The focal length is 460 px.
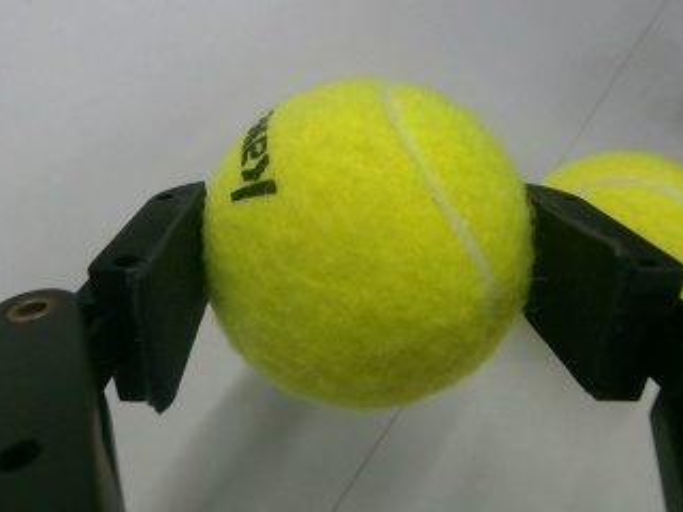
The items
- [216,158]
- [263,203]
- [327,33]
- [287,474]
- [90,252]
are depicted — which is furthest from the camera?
[327,33]

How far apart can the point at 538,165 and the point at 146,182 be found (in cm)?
17.8

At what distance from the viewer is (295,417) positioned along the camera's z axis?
153 millimetres

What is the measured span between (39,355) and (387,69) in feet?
0.706

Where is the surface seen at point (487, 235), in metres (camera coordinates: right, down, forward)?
(0.025, -0.004, 0.081)

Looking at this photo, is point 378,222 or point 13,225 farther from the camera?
point 13,225

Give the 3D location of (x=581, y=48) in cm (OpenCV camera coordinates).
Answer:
(14.0, -12.2, 27.2)

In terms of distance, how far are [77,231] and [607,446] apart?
0.208 meters

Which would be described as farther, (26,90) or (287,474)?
(26,90)

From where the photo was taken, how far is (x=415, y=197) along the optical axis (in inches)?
3.09

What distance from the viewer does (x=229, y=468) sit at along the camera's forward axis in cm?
14.3

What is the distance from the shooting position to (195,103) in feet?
0.678

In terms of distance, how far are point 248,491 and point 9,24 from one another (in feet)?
0.767

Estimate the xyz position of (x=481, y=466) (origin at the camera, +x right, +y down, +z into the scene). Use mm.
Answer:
(47, 71, 156)

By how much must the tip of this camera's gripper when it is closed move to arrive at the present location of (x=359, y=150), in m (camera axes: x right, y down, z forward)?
(0.001, -0.014, -0.027)

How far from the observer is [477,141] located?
8.8 cm

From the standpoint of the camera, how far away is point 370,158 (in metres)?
0.080

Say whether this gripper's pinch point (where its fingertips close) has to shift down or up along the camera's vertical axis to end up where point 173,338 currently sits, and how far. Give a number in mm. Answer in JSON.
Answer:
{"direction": "down", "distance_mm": 20}

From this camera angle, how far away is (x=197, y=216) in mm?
98

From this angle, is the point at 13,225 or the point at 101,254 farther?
the point at 13,225

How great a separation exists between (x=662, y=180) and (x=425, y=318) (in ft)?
0.348

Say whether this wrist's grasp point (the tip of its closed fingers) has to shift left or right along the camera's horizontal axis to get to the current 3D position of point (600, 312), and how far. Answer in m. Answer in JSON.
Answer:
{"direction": "right", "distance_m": 0.044}

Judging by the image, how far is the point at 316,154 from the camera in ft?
0.267

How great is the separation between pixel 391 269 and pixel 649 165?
4.47 inches

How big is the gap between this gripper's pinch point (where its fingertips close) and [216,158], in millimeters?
109

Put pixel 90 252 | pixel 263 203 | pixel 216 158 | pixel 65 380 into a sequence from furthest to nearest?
pixel 216 158
pixel 90 252
pixel 263 203
pixel 65 380

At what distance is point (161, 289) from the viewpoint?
0.080 m
